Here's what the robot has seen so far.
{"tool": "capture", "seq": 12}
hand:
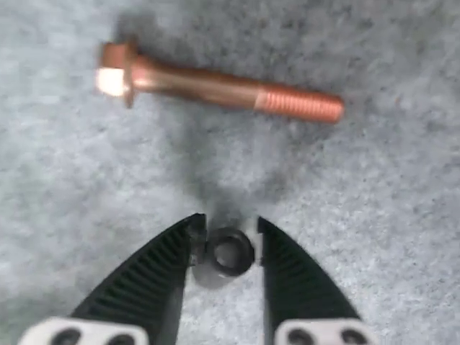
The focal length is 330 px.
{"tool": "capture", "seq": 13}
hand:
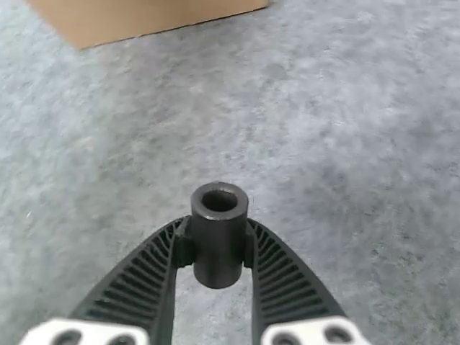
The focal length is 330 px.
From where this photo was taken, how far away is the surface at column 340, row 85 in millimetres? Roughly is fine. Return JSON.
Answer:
{"estimate_mm": 233}
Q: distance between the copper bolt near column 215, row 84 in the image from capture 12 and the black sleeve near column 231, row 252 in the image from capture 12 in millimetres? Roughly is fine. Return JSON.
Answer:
{"estimate_mm": 56}
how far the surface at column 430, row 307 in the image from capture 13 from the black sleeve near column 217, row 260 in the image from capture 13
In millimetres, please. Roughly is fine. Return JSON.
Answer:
{"estimate_mm": 136}
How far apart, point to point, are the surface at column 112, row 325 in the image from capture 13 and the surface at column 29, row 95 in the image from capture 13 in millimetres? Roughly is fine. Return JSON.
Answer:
{"estimate_mm": 283}
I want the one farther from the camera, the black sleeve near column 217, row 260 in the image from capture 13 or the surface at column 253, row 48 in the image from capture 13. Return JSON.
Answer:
{"estimate": "surface at column 253, row 48 in the image from capture 13"}
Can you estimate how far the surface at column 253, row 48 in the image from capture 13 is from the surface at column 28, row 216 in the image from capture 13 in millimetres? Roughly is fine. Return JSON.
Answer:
{"estimate_mm": 218}
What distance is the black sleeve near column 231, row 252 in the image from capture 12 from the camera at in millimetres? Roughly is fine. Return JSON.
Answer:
{"estimate_mm": 113}
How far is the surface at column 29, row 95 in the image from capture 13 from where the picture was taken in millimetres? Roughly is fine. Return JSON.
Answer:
{"estimate_mm": 292}
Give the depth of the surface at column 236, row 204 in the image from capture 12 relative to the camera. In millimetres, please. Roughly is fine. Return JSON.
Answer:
{"estimate_mm": 130}
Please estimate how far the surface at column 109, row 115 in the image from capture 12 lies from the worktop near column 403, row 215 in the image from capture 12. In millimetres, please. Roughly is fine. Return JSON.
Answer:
{"estimate_mm": 121}
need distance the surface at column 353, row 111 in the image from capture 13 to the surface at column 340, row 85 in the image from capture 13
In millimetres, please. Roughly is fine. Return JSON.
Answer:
{"estimate_mm": 23}
